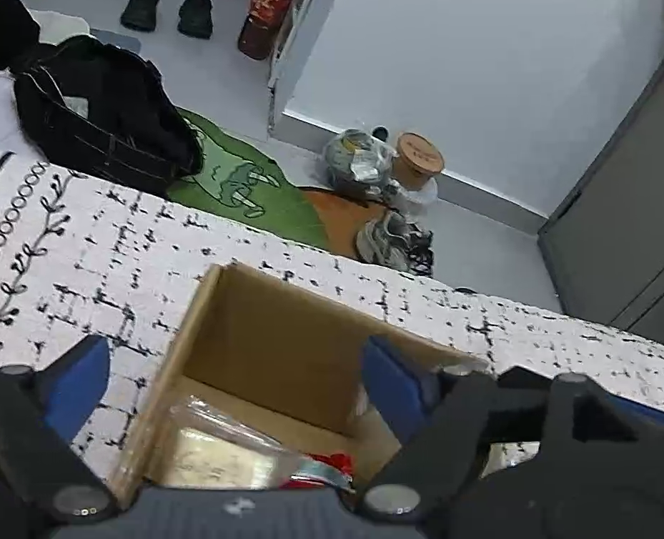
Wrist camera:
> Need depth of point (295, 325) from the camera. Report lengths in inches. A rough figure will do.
10 inches
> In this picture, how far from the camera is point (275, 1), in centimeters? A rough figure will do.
149 centimeters
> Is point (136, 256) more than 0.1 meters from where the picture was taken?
yes
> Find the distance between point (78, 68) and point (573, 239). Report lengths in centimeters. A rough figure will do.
141 centimeters
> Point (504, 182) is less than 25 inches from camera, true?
no
